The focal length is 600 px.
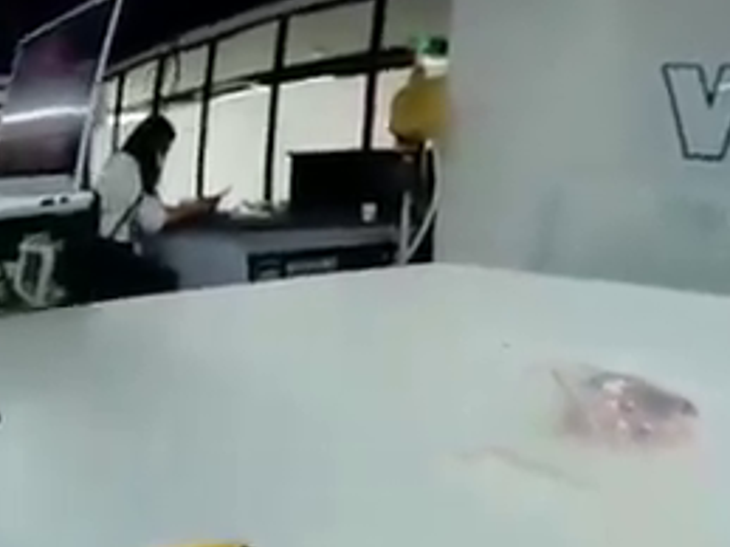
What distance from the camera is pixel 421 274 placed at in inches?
44.12

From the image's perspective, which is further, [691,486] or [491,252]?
[491,252]

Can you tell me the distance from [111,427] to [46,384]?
11.1 cm

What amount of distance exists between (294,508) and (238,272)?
7.324 feet

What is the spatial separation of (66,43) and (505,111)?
97.21 inches

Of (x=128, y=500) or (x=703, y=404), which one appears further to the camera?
(x=703, y=404)

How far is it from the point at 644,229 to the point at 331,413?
2.571m

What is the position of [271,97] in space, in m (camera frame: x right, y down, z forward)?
(-0.816, -1.439, 4.772)

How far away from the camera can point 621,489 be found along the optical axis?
0.863ft

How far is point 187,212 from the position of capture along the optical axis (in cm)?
280.8

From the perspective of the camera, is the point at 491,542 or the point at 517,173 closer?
the point at 491,542

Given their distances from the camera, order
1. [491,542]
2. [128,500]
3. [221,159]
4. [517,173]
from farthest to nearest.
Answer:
[221,159] → [517,173] → [128,500] → [491,542]

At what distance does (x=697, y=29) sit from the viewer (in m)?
2.347

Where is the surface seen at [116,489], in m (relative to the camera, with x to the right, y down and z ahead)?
(-0.128, 0.102, 0.265)

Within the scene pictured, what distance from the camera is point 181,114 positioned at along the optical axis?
5454mm

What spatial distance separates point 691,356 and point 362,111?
3.938 meters

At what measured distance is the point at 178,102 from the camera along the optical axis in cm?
548.2

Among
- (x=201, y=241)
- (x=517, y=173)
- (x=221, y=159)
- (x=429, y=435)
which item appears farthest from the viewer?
(x=221, y=159)

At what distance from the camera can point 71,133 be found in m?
0.637

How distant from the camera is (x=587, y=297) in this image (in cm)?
89.4

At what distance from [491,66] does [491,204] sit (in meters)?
0.717

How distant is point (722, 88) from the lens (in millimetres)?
2302

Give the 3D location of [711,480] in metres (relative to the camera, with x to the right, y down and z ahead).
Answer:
(0.178, 0.112, 0.261)
